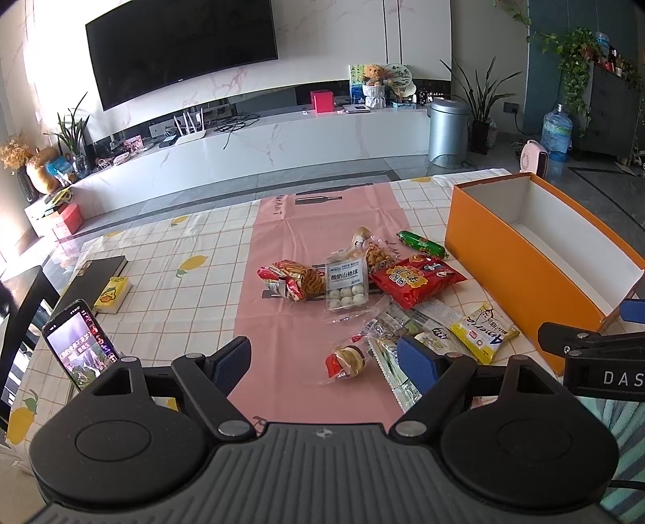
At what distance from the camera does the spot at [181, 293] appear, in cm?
The depth is 45.1 centimeters.
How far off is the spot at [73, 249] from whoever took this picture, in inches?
Somewhere near 56.0 inches.
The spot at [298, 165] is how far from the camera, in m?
It's about 1.745 meters away.
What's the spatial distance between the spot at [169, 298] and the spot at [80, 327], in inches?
Just about 8.1 inches.
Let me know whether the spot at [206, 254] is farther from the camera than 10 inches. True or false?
true
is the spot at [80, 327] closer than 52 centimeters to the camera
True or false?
true
